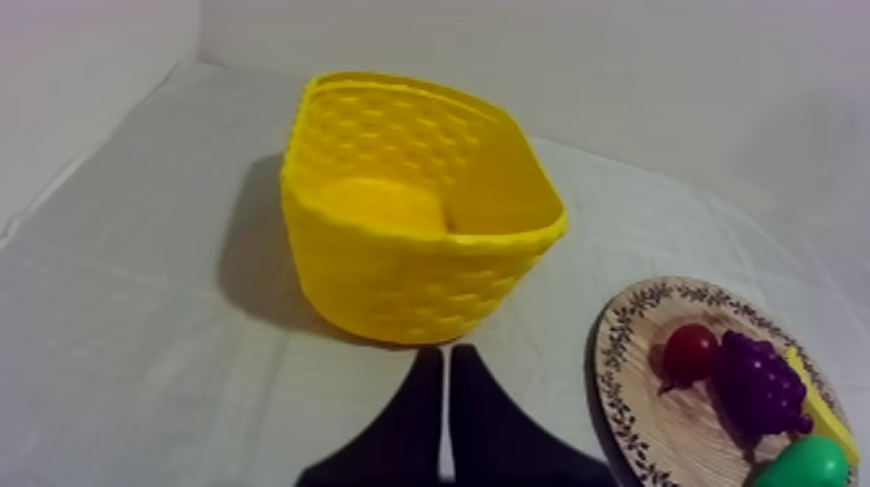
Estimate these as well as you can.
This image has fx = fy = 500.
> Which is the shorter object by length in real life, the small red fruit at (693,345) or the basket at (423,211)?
small red fruit
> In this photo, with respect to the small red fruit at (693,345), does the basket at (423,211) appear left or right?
left
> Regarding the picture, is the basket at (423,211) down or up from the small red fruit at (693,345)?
up
